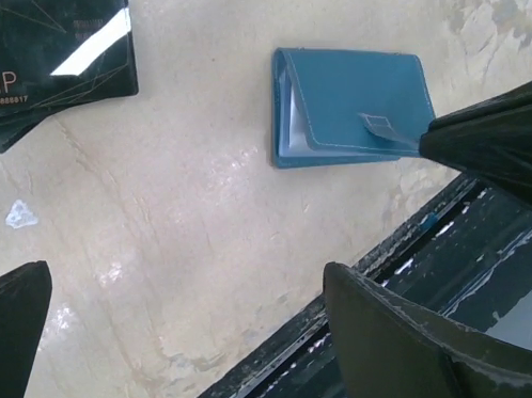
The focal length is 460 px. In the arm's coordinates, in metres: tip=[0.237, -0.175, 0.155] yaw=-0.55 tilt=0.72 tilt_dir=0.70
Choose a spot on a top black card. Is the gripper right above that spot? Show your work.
Top black card: pixel (71, 43)
Going straight down, the gripper lands at: (131, 198)
Error right in the picture ≈ -0.032 m
Error up in the picture ≈ 0.087 m
Picture right, in the arm's axes = (cos(yaw), sin(yaw)) = (cos(-0.55), sin(-0.55)) = (0.853, -0.523)
Picture up, in the arm's axes = (-sin(yaw), cos(yaw)) = (0.523, 0.853)
Move = error right * picture right + error up * picture up = -0.032 * (0.853, -0.523) + 0.087 * (0.523, 0.853) = (0.018, 0.091) m
New position = tip + move = (0.237, -0.175) + (0.018, 0.091) = (0.255, -0.084) m
Length of the move = sqrt(0.018^2 + 0.091^2) = 0.093 m
Lined up (within 0.02 m)? 0.093 >= 0.02, so no
